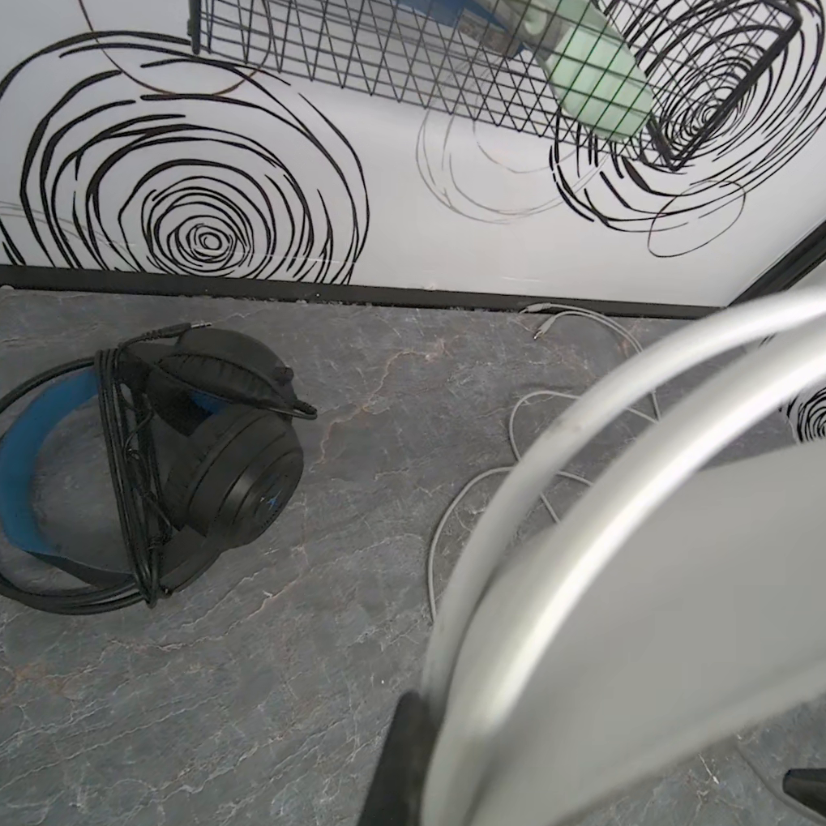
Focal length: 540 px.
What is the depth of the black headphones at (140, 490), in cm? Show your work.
Real span ≈ 17.9 cm
Edge pixels: (65, 364), (193, 579)
Apparent span = √((193 - 65)² + (579 - 364)²) = 250 px
Depth = focal length × real span / apparent span = 540 × 17.9 / 250 = 38.7 cm
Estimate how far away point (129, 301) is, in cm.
48.2
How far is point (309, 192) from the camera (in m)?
0.510
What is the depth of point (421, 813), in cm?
6.8
